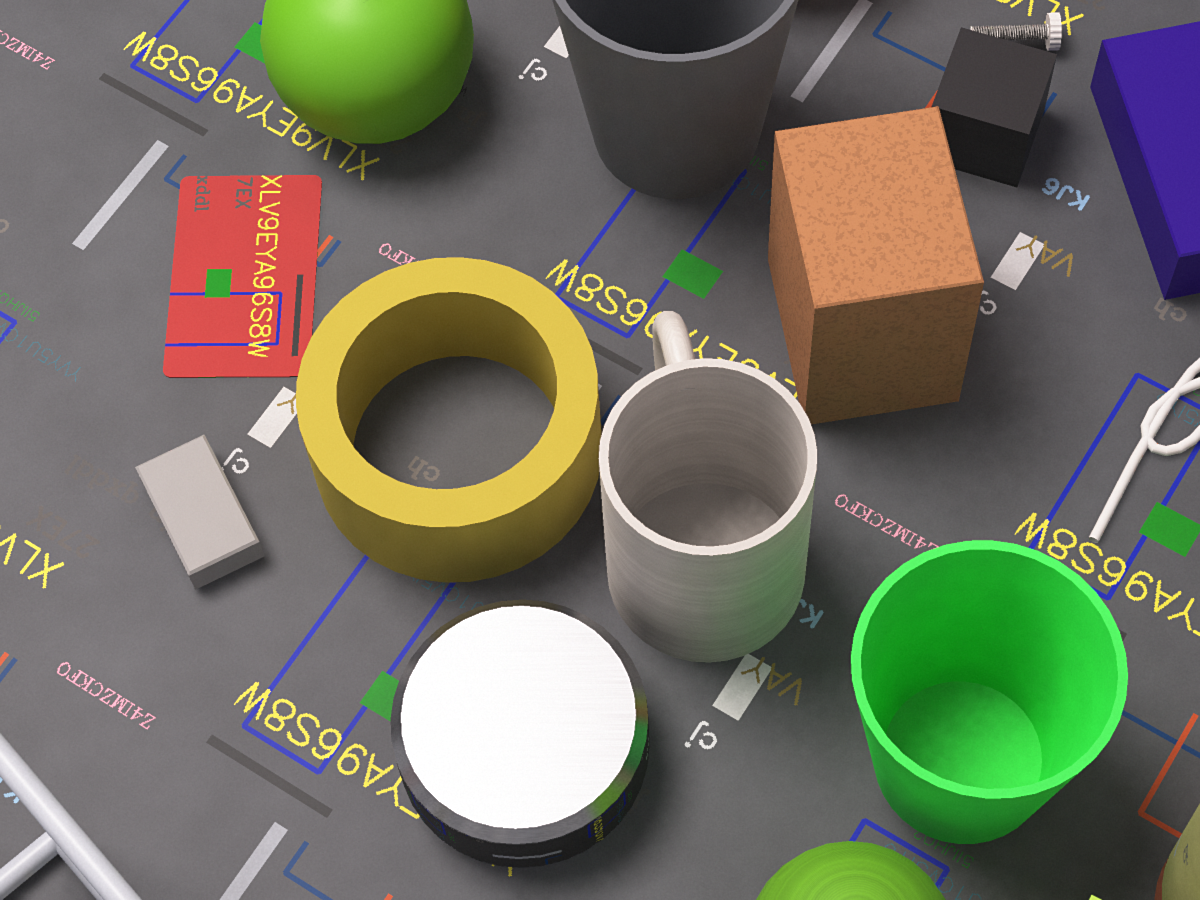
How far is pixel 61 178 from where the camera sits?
3.189 ft

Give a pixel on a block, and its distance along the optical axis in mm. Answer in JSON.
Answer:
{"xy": [993, 104], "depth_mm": 930}

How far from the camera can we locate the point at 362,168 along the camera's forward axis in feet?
3.182

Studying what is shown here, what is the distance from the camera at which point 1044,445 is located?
91.0 centimetres

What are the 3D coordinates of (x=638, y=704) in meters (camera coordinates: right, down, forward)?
(0.013, 0.084, 0.837)

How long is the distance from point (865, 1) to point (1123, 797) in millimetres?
332

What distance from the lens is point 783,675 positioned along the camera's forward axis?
87.6 cm

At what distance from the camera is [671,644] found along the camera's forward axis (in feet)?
2.854

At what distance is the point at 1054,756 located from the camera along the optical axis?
839 millimetres

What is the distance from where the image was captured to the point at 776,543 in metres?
0.805

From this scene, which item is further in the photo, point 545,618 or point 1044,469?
point 1044,469

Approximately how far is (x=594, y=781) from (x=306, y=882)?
0.347 feet

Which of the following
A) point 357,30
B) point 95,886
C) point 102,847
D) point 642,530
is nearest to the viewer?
point 95,886

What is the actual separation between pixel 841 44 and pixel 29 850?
16.89 inches

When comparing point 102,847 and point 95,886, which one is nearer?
point 95,886

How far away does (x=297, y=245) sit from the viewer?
955mm

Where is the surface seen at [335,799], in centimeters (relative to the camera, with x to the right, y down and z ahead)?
(-8.9, 11.8, 86.2)

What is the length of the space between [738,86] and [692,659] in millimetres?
199
